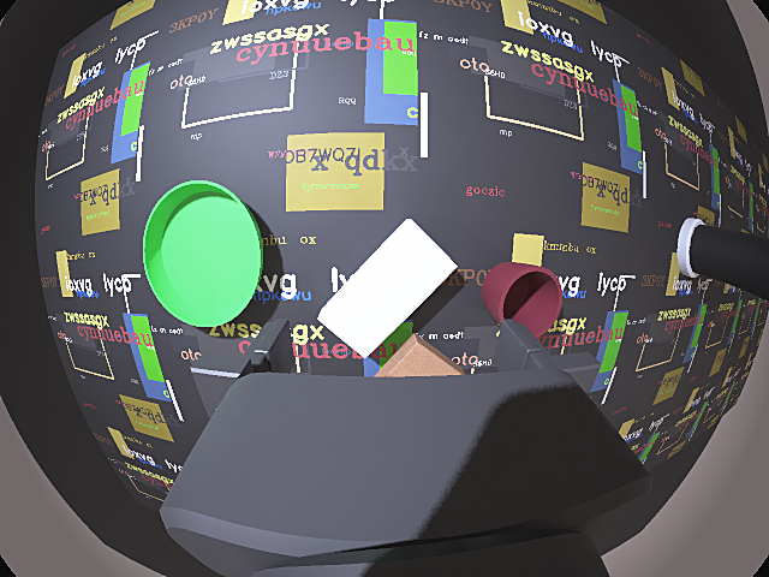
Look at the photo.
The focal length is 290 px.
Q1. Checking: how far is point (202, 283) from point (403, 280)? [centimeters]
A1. around 18.5 cm

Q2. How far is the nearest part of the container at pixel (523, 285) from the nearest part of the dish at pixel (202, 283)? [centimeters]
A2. around 18.9 cm

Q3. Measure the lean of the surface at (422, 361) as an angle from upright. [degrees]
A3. around 90 degrees

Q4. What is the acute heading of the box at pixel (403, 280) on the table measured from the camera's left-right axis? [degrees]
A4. around 46 degrees

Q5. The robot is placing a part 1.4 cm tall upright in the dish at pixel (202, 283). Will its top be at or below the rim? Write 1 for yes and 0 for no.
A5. 1

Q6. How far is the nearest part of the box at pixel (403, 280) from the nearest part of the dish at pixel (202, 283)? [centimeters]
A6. around 5.7 cm

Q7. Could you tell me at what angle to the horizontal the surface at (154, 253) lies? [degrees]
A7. around 72 degrees

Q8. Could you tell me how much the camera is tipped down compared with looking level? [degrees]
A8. around 75 degrees

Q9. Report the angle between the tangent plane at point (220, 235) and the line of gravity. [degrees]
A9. around 90 degrees

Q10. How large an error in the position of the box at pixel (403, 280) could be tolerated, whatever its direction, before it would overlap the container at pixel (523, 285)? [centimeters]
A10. around 3.6 cm

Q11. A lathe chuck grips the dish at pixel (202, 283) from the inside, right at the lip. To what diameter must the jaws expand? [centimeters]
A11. around 12.3 cm

